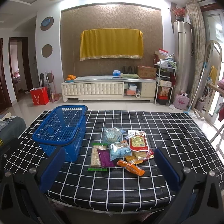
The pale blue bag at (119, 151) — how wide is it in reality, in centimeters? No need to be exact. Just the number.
8

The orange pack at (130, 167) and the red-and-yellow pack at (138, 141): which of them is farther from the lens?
red-and-yellow pack

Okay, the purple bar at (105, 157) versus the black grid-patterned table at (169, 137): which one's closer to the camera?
purple bar

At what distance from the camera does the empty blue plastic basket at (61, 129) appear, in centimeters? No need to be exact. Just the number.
51

